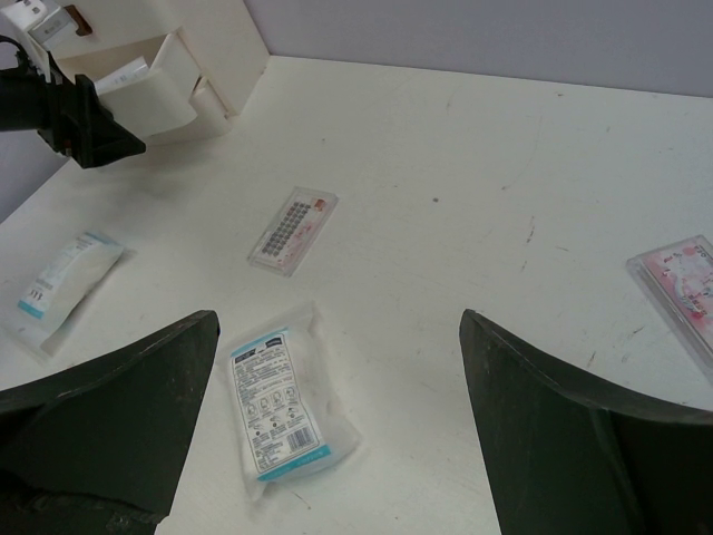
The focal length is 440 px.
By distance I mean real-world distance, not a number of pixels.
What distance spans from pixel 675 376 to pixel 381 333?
0.777 feet

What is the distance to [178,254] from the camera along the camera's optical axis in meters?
0.569

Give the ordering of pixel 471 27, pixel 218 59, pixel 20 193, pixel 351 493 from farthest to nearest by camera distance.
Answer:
1. pixel 20 193
2. pixel 218 59
3. pixel 471 27
4. pixel 351 493

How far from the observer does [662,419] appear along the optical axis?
0.201 ft

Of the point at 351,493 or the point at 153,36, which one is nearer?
the point at 351,493

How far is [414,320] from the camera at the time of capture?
0.416 metres

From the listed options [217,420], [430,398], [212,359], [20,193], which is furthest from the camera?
[20,193]

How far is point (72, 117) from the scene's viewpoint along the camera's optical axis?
472mm

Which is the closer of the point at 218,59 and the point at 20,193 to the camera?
the point at 218,59

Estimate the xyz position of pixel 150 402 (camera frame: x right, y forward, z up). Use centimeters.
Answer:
(-4.9, 10.3, -3.1)

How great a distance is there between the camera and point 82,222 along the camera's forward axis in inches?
26.87

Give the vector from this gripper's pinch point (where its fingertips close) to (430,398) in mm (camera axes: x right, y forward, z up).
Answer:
(69, 222, -89)

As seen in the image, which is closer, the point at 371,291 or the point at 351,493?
the point at 351,493

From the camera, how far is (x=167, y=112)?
22.28 inches

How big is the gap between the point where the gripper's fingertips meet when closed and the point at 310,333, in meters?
0.298

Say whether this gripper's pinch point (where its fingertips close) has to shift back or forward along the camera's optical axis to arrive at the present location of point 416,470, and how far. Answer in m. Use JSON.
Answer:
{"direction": "forward", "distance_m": 0.194}

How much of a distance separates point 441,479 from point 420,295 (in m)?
0.166

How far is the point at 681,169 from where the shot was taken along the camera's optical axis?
0.417 meters

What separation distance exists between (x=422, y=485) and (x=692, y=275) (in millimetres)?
273

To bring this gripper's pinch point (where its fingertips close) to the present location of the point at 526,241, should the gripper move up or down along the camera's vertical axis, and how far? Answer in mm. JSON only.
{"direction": "up", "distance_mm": 49}

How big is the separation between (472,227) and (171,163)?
502mm

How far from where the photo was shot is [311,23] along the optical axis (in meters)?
0.681

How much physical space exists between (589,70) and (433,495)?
1.603 ft

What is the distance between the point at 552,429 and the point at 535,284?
0.341m

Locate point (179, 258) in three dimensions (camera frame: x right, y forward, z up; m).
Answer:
(-0.230, 0.566, 0.021)

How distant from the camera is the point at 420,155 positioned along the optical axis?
1.752 feet

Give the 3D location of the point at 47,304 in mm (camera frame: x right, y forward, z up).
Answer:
(-384, 535, -38)
